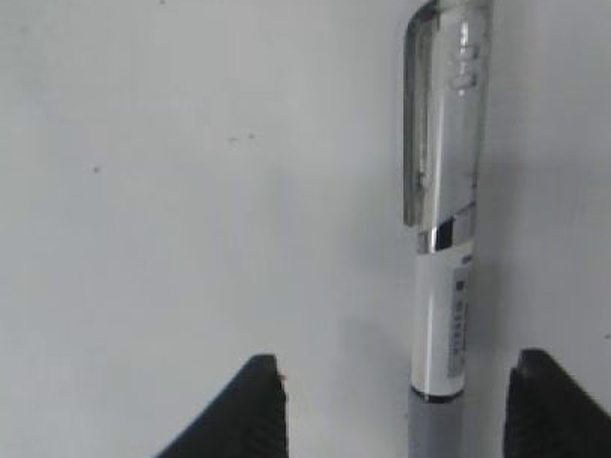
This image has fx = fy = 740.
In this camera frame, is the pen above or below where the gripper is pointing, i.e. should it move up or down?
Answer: Up
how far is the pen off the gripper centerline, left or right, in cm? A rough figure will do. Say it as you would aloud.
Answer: Right: one centimetre
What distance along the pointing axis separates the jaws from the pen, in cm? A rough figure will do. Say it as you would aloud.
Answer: Four centimetres
